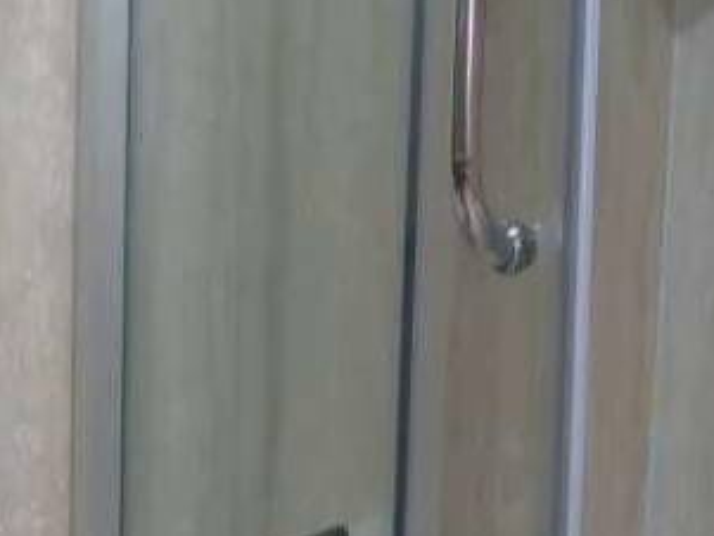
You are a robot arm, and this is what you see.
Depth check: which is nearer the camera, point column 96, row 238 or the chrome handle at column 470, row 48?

The chrome handle at column 470, row 48.

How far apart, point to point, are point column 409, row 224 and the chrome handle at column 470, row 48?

Around 7.3 centimeters.

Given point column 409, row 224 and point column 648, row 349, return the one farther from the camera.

Point column 648, row 349.

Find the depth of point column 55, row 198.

Around 66.4 centimeters.

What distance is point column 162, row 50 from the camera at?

Around 62.2 centimeters.

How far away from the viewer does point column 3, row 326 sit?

Around 65.0 centimeters.

